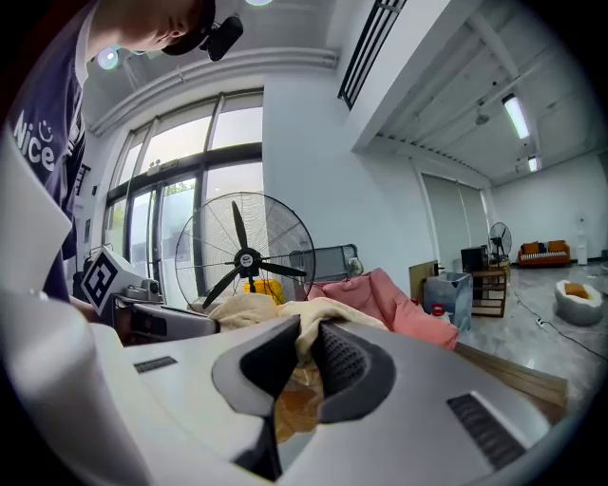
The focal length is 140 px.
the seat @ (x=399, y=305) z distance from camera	0.82 m.
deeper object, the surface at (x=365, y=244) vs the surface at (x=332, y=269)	The surface at (x=365, y=244).
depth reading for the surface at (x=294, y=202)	1.57 m.
